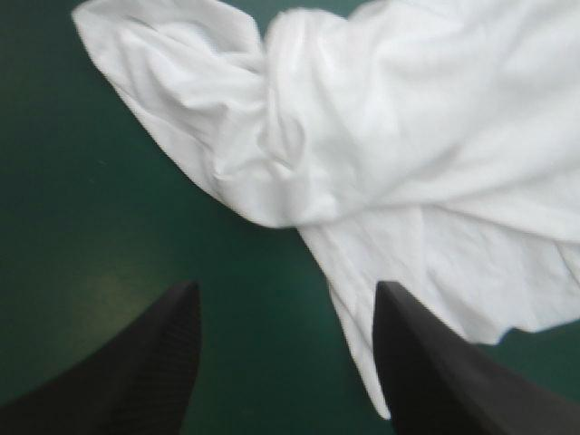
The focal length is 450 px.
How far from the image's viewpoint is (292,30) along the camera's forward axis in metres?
0.28

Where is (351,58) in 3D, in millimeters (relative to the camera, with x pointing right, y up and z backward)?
(39, 82, -270)

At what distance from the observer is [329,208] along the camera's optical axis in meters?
0.28

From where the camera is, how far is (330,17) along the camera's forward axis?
27.3cm

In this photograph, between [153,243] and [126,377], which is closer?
[126,377]

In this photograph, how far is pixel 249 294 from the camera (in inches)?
11.29

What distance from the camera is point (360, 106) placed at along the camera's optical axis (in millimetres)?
269

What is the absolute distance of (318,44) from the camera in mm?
270

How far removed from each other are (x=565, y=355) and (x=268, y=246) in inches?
7.76

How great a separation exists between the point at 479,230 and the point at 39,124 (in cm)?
28.4

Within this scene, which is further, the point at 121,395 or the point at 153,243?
the point at 153,243

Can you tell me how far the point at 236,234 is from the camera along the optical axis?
0.937 feet

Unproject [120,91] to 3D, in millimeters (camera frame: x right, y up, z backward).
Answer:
(-105, 65, -284)

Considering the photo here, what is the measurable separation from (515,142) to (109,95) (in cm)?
25.4

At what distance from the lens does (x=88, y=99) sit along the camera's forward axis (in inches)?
11.27

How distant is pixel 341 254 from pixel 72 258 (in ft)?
0.56

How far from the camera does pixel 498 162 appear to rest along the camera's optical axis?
27.7 cm

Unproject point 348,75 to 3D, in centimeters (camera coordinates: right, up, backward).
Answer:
(3.7, 7.2, -26.9)

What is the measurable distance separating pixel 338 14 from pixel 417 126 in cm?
8.4

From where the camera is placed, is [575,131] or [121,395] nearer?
[121,395]

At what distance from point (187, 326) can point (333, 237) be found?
18.5cm
